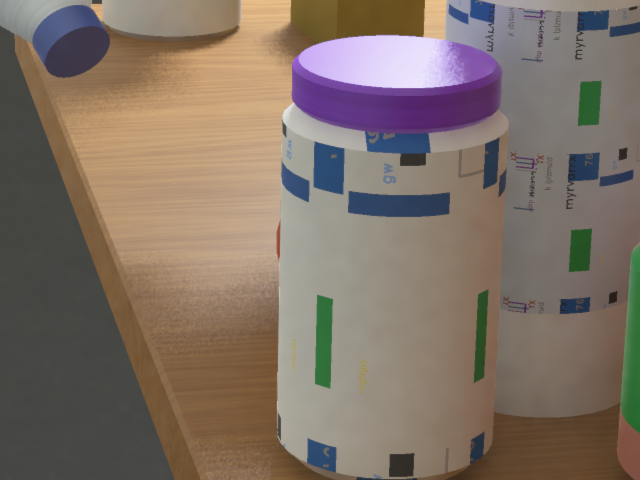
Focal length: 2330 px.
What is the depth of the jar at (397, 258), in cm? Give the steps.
Real size ≈ 7.3 cm
Edges: (280, 256), (501, 260)
Size in the image = √((501 − 280)² + (260 − 256)²) = 221 px
Distance from the camera = focal length × real size / size in the image = 2330 × 7.3 / 221 = 77.0 cm
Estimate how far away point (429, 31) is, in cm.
135.5
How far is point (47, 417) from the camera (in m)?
2.740
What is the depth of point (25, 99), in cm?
397.9
